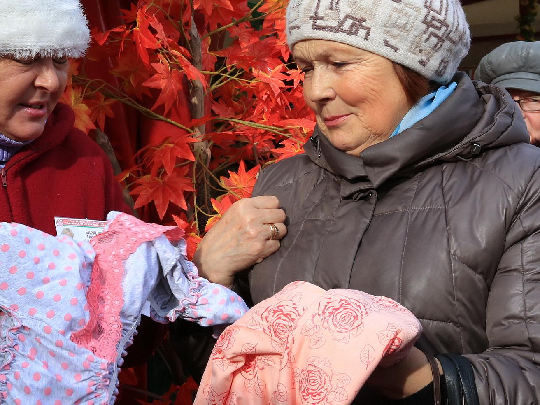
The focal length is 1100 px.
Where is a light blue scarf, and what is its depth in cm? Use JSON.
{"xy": [424, 107], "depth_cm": 152.9}
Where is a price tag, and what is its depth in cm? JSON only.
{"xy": [79, 228], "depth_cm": 155.8}
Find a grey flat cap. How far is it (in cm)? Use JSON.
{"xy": [534, 70], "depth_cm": 244.3}
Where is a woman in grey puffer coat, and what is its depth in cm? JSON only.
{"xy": [439, 208], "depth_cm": 143.3}
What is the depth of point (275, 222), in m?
1.577
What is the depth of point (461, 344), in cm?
139.2
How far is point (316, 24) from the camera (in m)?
1.517
